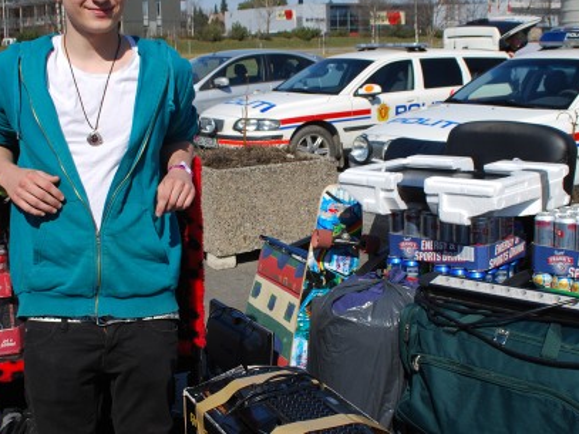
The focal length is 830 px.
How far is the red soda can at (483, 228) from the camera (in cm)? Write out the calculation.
Edge pixels: (485, 216), (485, 244)
Real span ≈ 12.6 cm
Span in the image = 244 - 216 = 28 px
Distance from the camera = focal length * real span / span in the image = 830 * 12.6 / 28 = 373.5 cm
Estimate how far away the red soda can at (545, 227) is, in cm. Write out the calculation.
Edge pixels: (545, 212), (543, 246)
Real span ≈ 15.4 cm
Span in the image = sqrt((545 - 543)^2 + (246 - 212)^2) = 34 px
Distance from the camera = focal length * real span / span in the image = 830 * 15.4 / 34 = 375.9 cm
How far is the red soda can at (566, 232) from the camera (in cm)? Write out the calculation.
Edge pixels: (566, 215), (565, 249)
Real span ≈ 15.1 cm
Span in the image = sqrt((566 - 565)^2 + (249 - 215)^2) = 34 px
Distance from the camera = focal length * real span / span in the image = 830 * 15.1 / 34 = 368.6 cm
